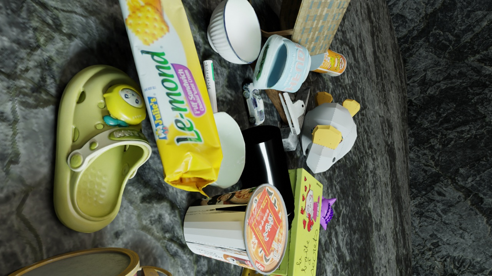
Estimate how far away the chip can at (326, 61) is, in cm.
104.8
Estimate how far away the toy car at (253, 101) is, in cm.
71.9
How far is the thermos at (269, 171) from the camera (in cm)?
65.4
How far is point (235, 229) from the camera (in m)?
0.464
